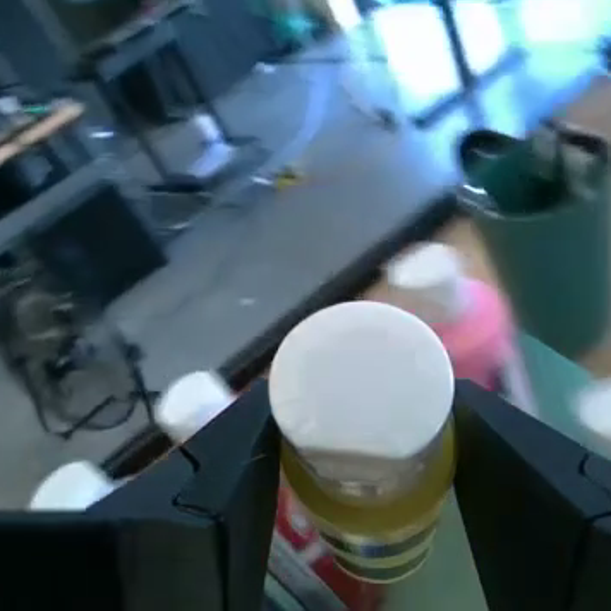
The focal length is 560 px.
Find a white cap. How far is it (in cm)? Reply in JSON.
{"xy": [426, 275], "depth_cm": 21.3}
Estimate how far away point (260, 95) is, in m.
4.503
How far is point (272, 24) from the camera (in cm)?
451.8
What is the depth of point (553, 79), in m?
2.638
